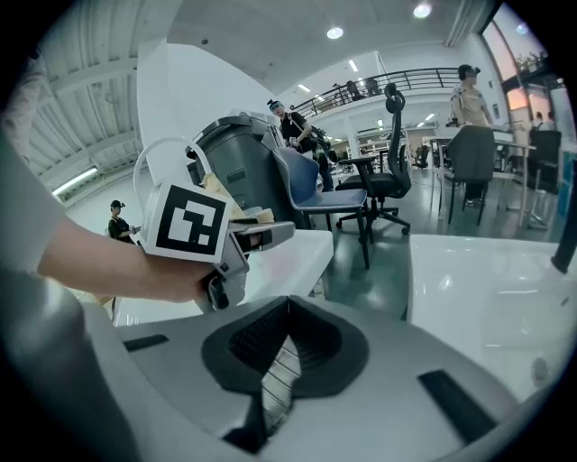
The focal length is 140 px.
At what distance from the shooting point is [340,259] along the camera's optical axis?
897 mm

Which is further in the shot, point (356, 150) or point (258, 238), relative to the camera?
point (356, 150)

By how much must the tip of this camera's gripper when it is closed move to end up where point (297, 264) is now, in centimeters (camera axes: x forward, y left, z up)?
(11.6, -2.4, -0.5)

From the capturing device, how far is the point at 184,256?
95 millimetres

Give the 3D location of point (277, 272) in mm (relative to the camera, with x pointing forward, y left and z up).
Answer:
(227, 18, -74)

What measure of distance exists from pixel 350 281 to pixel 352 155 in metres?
5.090

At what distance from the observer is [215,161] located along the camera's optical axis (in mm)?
675

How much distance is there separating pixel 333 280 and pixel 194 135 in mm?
2044

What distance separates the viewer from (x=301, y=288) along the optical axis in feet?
0.608

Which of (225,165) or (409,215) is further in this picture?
(409,215)

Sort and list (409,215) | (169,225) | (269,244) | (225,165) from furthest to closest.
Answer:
(409,215)
(225,165)
(269,244)
(169,225)

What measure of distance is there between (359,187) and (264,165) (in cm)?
66.7

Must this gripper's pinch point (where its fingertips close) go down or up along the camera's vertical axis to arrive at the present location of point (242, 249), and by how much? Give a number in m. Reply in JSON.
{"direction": "up", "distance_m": 0.030}

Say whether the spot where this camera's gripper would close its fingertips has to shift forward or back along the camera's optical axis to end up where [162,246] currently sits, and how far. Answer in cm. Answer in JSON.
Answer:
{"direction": "back", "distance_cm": 2.3}

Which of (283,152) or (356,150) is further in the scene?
(356,150)

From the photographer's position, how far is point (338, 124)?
4.043m

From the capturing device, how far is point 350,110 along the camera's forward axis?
11.539ft

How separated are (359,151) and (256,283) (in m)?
5.567

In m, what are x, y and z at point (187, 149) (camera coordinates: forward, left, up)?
(0.655, 0.623, 0.499)

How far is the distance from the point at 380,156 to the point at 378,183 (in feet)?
9.004

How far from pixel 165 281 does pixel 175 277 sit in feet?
0.039

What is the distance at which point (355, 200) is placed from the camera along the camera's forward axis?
64.3 centimetres

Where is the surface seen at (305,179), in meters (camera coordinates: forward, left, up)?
(0.875, -0.116, 0.341)

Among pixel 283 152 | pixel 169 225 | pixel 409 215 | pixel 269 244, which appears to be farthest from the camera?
pixel 409 215

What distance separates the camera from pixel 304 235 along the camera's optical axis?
0.946 feet

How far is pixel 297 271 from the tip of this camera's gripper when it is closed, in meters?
0.104

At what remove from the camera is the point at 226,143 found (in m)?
0.606
